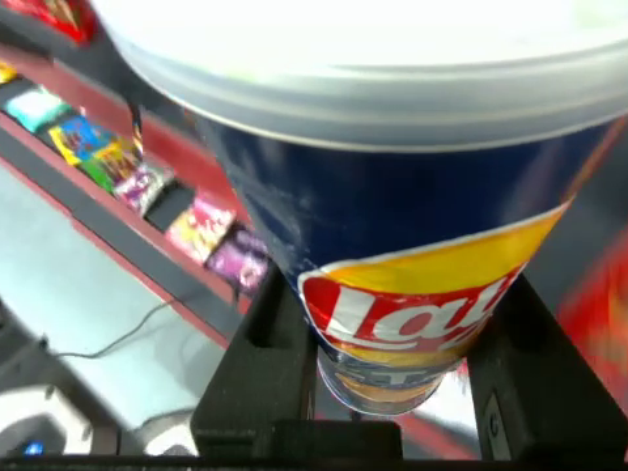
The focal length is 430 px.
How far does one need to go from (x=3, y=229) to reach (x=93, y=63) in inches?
53.43

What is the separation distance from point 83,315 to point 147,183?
64.9 cm

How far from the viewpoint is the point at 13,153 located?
5.396 feet

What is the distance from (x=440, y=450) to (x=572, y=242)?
44.4cm

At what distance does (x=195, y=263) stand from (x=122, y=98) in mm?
426

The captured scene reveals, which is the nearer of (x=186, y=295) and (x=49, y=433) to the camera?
(x=49, y=433)

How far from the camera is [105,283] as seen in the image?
1.390m

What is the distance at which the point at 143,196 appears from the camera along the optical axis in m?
0.917

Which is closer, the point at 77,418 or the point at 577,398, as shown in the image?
the point at 577,398

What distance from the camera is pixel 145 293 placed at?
4.399ft

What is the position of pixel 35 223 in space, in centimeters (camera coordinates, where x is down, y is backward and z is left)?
(-4.3, -156.4, 95.4)

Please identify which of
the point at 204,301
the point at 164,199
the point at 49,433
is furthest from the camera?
the point at 204,301

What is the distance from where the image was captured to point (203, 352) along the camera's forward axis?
1259 millimetres

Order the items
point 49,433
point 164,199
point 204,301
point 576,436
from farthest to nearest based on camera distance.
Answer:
point 204,301 → point 164,199 → point 49,433 → point 576,436

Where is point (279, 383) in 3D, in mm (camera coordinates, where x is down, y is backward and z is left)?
(27, -78, 6)

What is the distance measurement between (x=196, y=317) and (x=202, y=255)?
435 mm

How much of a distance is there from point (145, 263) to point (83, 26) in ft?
2.869

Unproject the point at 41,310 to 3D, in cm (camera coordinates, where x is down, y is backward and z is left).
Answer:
(23.1, -139.0, 83.3)

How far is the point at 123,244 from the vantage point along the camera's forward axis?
135.3 cm

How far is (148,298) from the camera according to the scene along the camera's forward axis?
4.362ft

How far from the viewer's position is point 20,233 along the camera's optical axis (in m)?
1.557

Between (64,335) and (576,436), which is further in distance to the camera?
(64,335)

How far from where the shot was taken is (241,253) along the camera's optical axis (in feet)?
2.684
